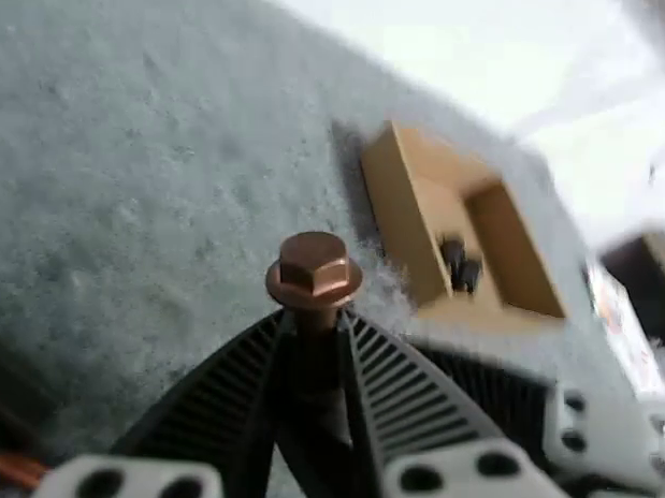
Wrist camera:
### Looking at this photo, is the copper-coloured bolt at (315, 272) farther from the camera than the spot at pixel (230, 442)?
yes

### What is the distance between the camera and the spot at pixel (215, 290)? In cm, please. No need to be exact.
23

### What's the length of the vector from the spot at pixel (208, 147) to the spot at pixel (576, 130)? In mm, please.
683

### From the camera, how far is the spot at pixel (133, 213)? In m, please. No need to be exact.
0.23

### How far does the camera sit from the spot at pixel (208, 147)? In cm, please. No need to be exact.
28

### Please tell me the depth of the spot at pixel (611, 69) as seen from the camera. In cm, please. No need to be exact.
68

